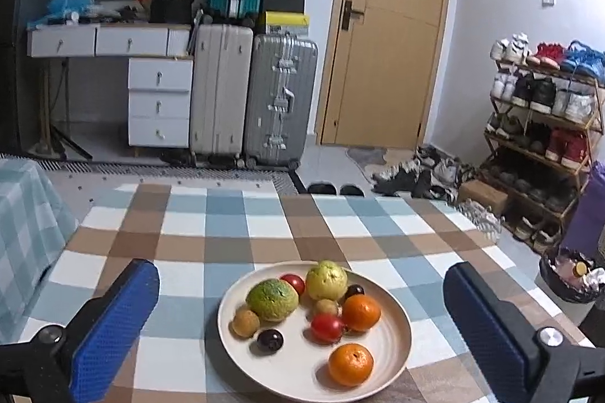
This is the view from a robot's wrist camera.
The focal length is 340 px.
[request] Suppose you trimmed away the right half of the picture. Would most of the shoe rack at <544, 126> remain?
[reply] no
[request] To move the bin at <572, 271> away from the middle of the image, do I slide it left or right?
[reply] right
